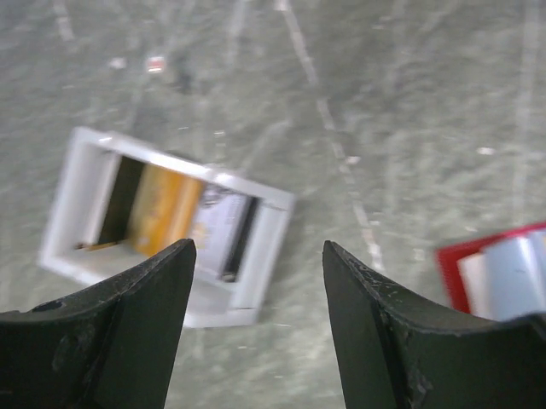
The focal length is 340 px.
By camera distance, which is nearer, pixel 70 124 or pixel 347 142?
pixel 347 142

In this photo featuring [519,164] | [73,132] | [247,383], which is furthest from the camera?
[73,132]

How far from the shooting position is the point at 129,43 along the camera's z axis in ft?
1.125

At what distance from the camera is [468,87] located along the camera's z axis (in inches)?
11.25

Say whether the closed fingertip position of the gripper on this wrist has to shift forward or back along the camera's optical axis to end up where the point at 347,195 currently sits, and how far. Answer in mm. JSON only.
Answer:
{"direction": "forward", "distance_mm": 157}

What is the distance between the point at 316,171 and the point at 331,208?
1.45 inches

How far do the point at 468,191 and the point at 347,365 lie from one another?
0.240 meters

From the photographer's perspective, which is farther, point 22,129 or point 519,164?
point 22,129

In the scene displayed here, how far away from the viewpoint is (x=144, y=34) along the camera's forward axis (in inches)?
13.37

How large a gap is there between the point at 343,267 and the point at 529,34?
11.77 inches

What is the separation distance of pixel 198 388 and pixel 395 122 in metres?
0.322

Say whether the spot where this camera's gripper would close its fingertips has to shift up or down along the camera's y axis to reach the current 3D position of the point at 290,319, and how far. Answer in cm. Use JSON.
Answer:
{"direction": "down", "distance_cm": 8.9}

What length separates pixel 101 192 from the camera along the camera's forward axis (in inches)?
11.50

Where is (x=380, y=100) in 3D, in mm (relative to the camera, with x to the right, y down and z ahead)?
(97, -96, 299)

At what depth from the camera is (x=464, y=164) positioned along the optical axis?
0.943 feet

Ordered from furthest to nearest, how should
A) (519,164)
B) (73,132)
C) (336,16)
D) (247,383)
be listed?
(73,132), (247,383), (336,16), (519,164)

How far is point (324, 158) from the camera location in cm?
30.9

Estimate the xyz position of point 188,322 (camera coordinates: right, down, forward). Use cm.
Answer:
(-6.8, 9.3, 26.8)

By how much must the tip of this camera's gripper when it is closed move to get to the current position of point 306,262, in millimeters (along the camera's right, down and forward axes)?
(31, 33, 165)

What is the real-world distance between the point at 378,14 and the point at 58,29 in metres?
0.333

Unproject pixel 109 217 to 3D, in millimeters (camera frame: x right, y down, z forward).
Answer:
(-146, 10, 299)

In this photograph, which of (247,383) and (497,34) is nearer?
(497,34)

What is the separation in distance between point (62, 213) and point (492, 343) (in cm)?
32.7

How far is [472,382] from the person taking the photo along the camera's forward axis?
47 mm

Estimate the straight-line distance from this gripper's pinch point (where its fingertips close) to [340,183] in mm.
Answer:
174

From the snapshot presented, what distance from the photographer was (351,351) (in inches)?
3.99

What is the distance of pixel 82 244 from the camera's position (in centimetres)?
29.4
